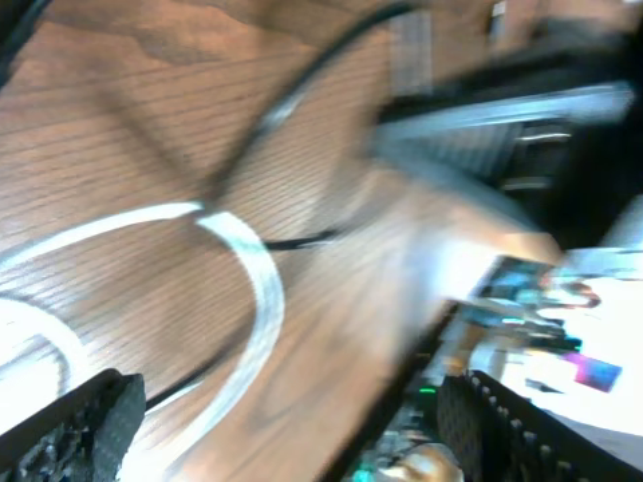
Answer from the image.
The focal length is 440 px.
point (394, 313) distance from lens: 18.5 in
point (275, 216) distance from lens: 9.5 in
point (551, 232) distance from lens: 6.9 in
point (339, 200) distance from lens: 11.7 in
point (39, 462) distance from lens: 2.4 in
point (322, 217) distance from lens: 11.2 in
